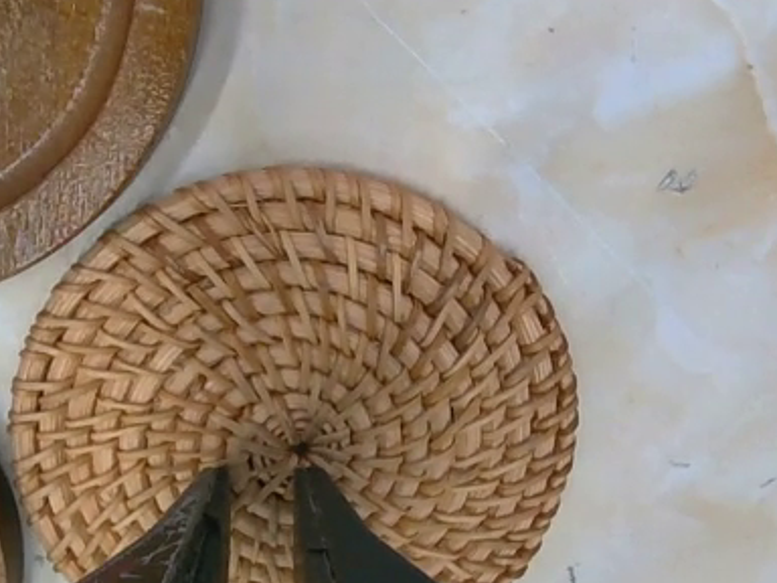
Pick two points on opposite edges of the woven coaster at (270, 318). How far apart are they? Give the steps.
Real size ≈ 10.4 cm
Edge pixels: (69, 273), (527, 563)
Size in pixels = √((527 − 69)² + (563 − 273)²) = 542 px
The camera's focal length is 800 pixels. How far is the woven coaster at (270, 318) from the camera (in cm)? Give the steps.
Depth = focal length × real size ÷ size in pixels = 800 × 10.4 ÷ 542 = 15.4 cm
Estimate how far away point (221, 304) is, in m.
0.139
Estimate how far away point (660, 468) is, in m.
0.157
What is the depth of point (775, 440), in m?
0.156
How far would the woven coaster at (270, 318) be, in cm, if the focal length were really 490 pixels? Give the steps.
Depth = focal length × real size ÷ size in pixels = 490 × 10.4 ÷ 542 = 9.4 cm
